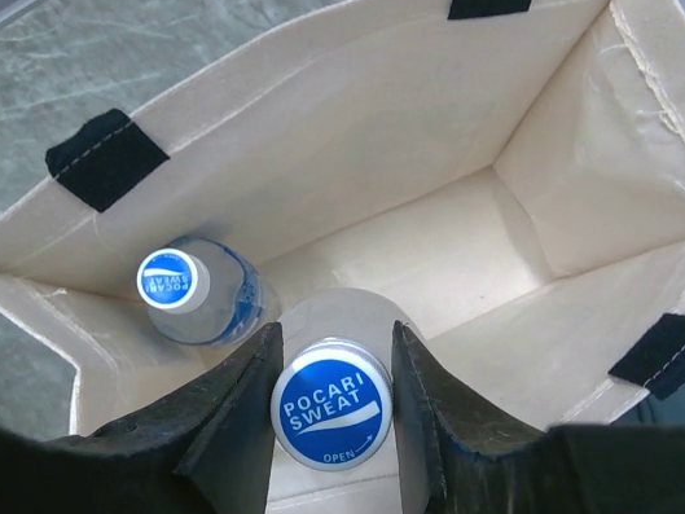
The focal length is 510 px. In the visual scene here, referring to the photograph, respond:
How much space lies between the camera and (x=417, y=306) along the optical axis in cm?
44.5

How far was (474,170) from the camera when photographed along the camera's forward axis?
44.8 cm

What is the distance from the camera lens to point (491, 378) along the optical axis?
299 mm

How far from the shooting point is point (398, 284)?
449 millimetres

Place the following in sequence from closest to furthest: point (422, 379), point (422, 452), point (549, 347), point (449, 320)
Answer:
point (422, 452) → point (422, 379) → point (549, 347) → point (449, 320)

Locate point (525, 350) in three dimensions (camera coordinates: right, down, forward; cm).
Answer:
(11.3, 5.8, 31.1)

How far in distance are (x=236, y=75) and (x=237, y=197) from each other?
0.088 m

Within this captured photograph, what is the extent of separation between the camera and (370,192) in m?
0.409

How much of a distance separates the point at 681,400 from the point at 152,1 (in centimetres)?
59.0

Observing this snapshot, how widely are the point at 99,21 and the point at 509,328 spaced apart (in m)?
0.476

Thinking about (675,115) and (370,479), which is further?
(675,115)

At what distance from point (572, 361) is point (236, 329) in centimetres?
18.4

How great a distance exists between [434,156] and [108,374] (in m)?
0.267

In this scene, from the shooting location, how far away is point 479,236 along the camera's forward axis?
0.455m

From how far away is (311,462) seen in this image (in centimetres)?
11.9

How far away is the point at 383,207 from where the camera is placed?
44.9 centimetres

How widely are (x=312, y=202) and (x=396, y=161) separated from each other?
0.069 meters

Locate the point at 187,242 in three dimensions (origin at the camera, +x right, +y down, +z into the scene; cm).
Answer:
(-8.8, -0.8, 29.0)

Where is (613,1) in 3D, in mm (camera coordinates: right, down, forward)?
(129, -122, 241)

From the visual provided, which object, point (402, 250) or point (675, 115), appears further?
point (402, 250)

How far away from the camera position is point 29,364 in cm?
44.0

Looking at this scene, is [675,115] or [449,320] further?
[449,320]

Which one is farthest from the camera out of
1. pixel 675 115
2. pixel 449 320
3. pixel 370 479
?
pixel 449 320
